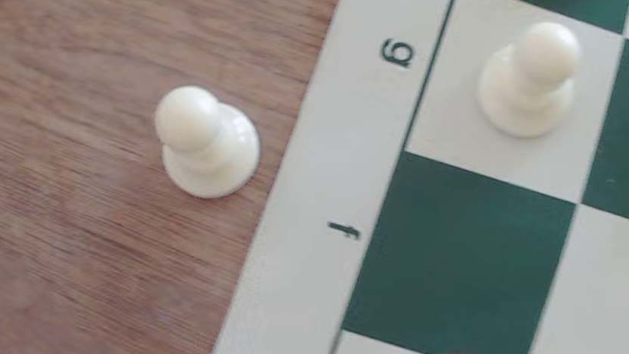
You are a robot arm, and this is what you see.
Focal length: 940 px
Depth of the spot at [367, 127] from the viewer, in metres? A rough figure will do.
~0.18 metres
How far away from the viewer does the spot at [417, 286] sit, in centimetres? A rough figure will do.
~18 centimetres
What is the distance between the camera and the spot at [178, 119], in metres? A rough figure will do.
~0.17 metres
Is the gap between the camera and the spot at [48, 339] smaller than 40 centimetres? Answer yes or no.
Yes
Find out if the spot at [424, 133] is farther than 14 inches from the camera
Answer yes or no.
No
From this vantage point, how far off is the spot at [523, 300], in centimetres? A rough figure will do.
~17 centimetres
